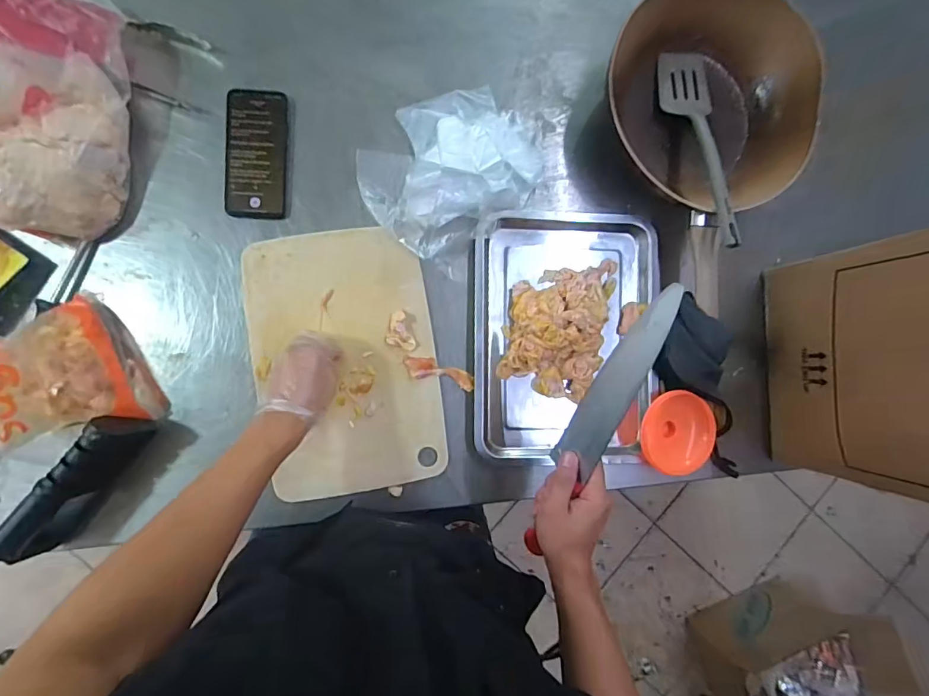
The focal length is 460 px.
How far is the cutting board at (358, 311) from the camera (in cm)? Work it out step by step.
Opposite edges: (323, 232), (365, 492)
Real span parallel to the image plane: about 35.2 cm
Span in pixels = sqrt((365 - 323)^2 + (492 - 232)^2) = 263 px
Distance from the camera = focal length * real span / span in pixels = 460 * 35.2 / 263 = 61.6 cm
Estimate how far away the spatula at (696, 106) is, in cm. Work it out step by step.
Opposite edges: (683, 53), (724, 246)
Real span parallel to the image plane: about 27.2 cm
Span in pixels = sqrt((724 - 683)^2 + (246 - 53)^2) = 197 px
Distance from the camera = focal length * real span / span in pixels = 460 * 27.2 / 197 = 63.5 cm
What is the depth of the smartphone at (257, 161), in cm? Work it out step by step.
Opposite edges: (259, 90), (255, 218)
Real span parallel to the image plane: about 17.3 cm
Span in pixels = sqrt((259 - 255)^2 + (218 - 90)^2) = 128 px
Distance from the camera = focal length * real span / span in pixels = 460 * 17.3 / 128 = 62.2 cm
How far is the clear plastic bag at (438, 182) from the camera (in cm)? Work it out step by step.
Opposite edges: (370, 213), (518, 121)
Real span parallel to the image plane: about 23.3 cm
Span in pixels = sqrt((518 - 370)^2 + (213 - 121)^2) = 174 px
Distance from the camera = focal length * real span / span in pixels = 460 * 23.3 / 174 = 61.6 cm
